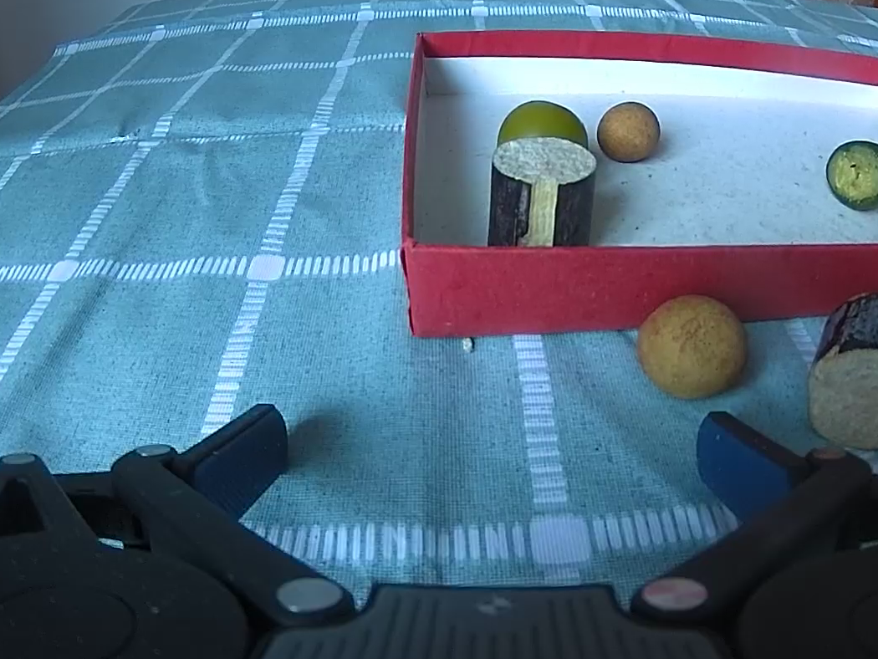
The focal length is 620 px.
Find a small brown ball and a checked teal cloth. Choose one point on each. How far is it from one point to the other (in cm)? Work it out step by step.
Small brown ball: at (628, 132), depth ≈ 24.7 cm
Checked teal cloth: at (176, 254), depth ≈ 21.4 cm
Difference across the image ≈ 18.2 cm
Depth difference = 24.7 - 21.4 = 3.3 cm
Distance = √(difference across the image² + depth difference²) = √(18.2² + 3.3²) = 18.5 cm
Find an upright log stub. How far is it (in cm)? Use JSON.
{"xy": [542, 191], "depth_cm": 18.3}
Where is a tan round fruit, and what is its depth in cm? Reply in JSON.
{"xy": [691, 344], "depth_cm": 15.3}
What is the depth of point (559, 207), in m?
0.186
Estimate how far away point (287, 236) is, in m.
0.223
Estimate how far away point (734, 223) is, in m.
0.230
